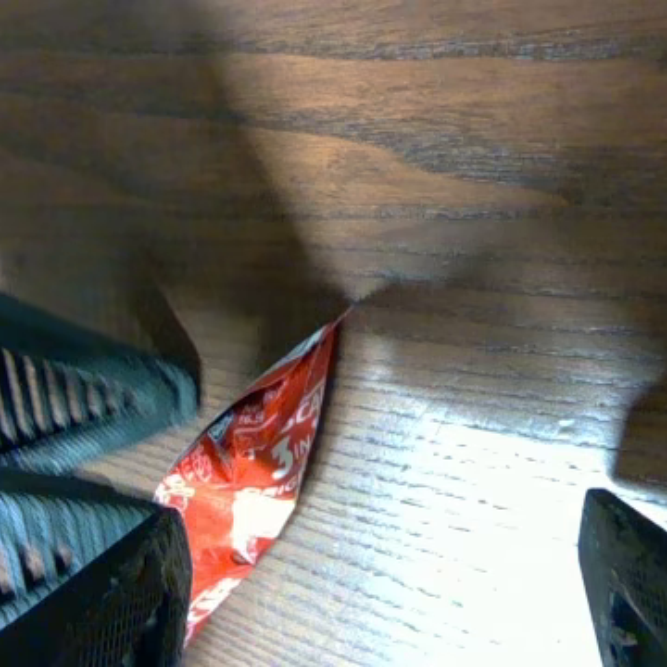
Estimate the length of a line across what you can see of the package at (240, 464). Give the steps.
Actual size ≈ 2.7 cm
Edge pixels: (200, 433), (294, 506)
Size in pixels = sqrt((294 - 200)^2 + (506 - 433)^2) = 119 px
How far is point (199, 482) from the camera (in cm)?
12.4
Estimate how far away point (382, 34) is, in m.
0.111
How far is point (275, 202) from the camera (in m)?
0.131
